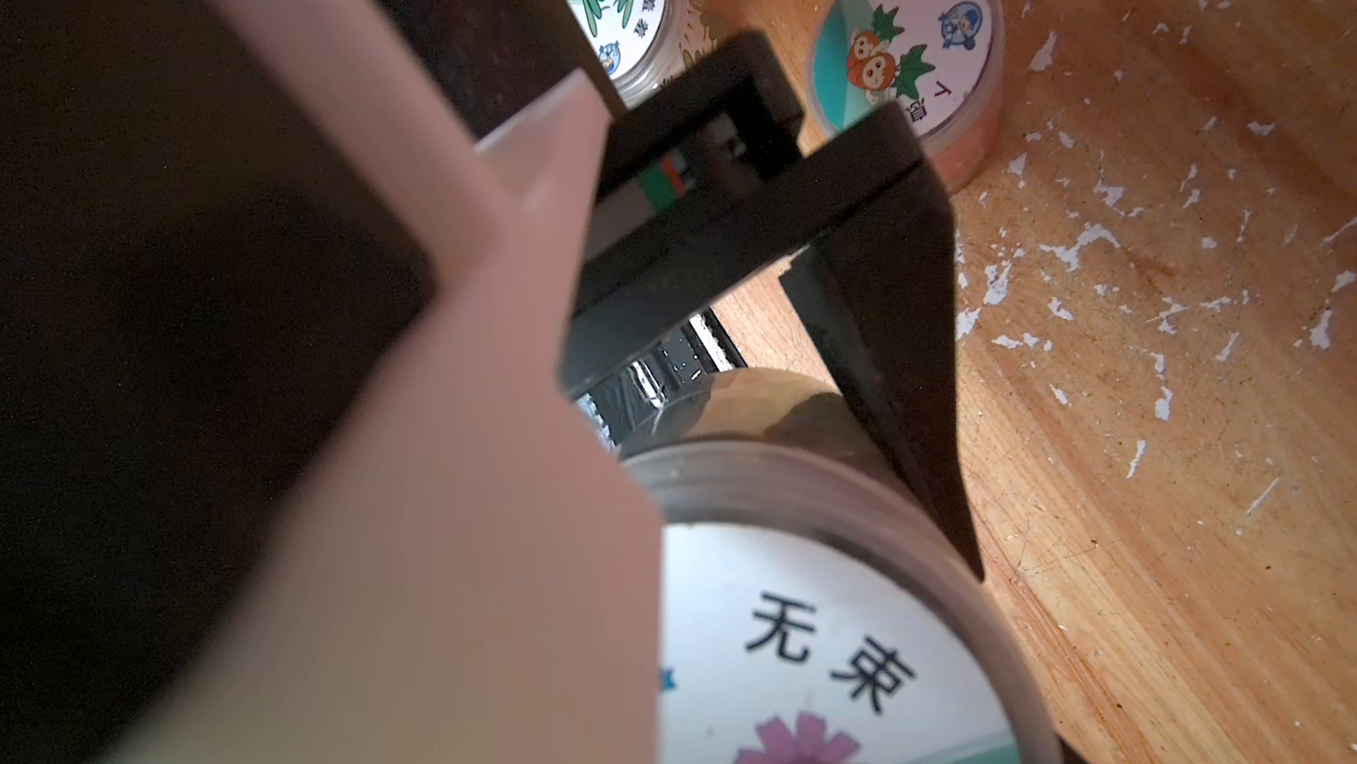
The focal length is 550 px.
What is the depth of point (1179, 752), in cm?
28.1
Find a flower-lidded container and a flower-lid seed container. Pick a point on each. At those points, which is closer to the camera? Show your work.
Flower-lidded container: at (648, 25), depth ≈ 29.5 cm
Flower-lid seed container: at (906, 46), depth ≈ 23.8 cm
Compare the depths: 23.8 < 29.5
Answer: flower-lid seed container
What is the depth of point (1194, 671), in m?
0.276
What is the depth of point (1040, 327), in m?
0.297
